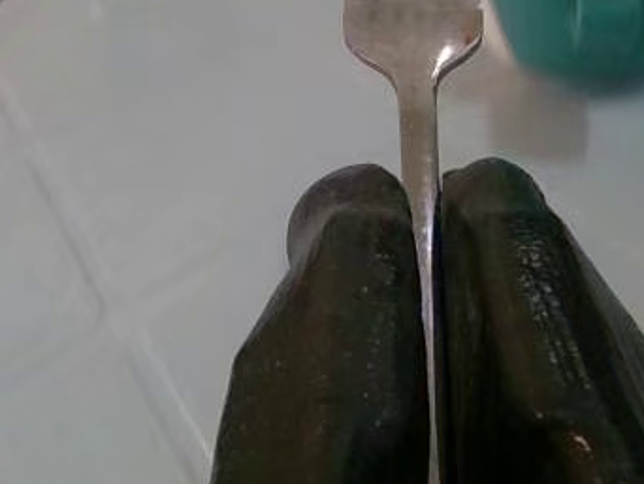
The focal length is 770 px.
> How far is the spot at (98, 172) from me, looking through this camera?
Approximately 9.5 inches.
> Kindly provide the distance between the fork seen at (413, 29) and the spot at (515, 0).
Approximately 4.6 inches.
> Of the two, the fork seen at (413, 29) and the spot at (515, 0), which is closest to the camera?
The fork seen at (413, 29).
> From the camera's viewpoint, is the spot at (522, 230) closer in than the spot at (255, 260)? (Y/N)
Y.
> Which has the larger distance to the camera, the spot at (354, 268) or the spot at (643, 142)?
The spot at (643, 142).
